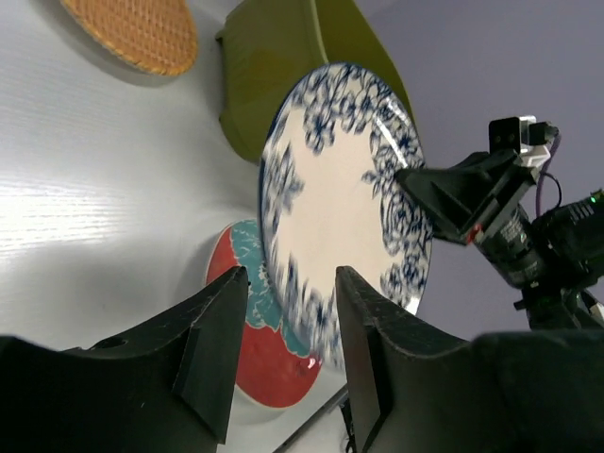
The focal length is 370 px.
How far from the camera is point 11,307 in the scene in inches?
9.19

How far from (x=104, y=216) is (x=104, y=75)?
0.14m

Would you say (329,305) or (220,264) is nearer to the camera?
(329,305)

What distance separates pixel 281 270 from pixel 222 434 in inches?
4.60

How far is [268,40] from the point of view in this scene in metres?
0.43

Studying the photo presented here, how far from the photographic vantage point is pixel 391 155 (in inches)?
12.69

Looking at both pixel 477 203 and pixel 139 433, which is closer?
pixel 139 433

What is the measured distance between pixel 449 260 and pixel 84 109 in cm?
72.9

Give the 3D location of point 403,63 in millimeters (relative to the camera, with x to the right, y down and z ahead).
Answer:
(227, -385, 841)

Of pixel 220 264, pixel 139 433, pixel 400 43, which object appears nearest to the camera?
pixel 139 433

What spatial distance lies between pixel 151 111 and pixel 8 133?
0.14 metres

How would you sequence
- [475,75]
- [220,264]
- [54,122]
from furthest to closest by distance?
1. [475,75]
2. [220,264]
3. [54,122]

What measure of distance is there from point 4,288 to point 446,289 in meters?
0.78

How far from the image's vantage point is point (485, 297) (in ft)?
2.54

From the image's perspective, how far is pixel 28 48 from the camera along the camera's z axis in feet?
0.94

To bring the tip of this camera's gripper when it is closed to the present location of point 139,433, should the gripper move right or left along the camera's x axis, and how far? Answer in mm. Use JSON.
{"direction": "left", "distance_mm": 21}

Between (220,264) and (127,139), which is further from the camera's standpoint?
(220,264)

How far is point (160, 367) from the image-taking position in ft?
0.20

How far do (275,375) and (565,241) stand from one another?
0.33 meters

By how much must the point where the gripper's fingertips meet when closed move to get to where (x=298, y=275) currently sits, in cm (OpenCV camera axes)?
(0.2, 1.1, 7.9)

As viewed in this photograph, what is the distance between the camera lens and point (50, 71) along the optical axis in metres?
0.30

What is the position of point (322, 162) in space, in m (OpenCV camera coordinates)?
(0.012, -0.048, 0.258)

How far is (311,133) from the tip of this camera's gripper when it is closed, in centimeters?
12.7

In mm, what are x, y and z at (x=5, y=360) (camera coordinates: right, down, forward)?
(-28, 12, 35)

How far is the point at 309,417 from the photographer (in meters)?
0.46

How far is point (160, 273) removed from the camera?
334mm

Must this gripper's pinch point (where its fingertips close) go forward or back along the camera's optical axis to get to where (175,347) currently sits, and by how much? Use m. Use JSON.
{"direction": "back", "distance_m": 0.079}
